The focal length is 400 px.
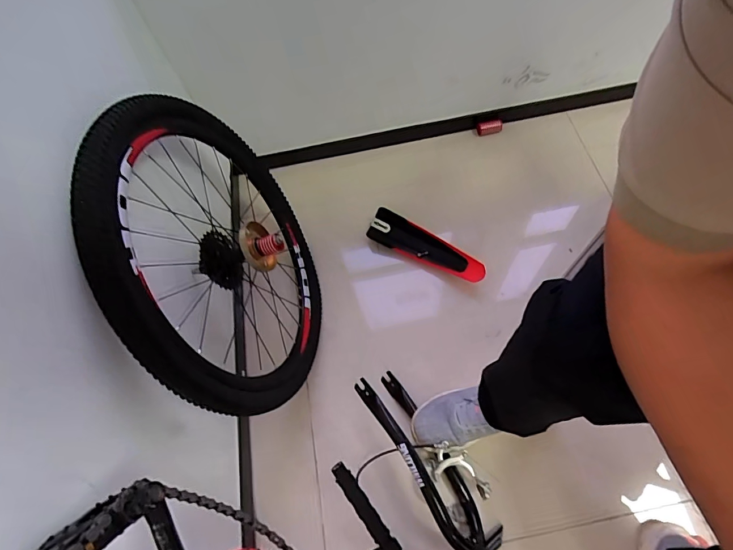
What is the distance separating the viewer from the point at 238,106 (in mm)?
1105

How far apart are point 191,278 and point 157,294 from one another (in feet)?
0.200

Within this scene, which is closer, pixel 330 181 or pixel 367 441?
pixel 367 441

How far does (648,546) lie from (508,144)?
3.175ft

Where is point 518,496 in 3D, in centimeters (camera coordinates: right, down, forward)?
(27.4, 39.8, 69.8)

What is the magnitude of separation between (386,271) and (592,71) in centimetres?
175.1

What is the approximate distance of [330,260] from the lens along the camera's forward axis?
7.893 ft

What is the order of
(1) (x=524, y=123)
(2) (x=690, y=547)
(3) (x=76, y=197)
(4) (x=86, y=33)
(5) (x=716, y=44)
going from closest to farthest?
(5) (x=716, y=44) → (3) (x=76, y=197) → (2) (x=690, y=547) → (4) (x=86, y=33) → (1) (x=524, y=123)

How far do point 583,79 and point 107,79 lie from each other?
1099mm

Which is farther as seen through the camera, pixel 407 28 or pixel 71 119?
pixel 71 119

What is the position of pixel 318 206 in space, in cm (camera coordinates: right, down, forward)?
(-14.3, -20.7, 121.5)

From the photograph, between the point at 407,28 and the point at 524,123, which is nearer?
the point at 407,28

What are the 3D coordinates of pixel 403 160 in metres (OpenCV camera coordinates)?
(0.108, -0.329, 1.154)

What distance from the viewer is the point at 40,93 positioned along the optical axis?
0.847 metres

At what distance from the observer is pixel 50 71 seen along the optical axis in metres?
0.805

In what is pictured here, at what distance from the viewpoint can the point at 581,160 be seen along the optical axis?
1150 mm

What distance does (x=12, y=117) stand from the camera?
33.53 inches

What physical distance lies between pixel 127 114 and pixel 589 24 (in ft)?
3.278

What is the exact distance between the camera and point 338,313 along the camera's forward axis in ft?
8.651

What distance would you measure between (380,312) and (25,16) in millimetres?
2279

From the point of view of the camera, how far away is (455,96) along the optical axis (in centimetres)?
102.2

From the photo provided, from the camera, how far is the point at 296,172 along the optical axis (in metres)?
1.104

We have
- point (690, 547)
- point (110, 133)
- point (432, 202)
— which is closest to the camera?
point (110, 133)
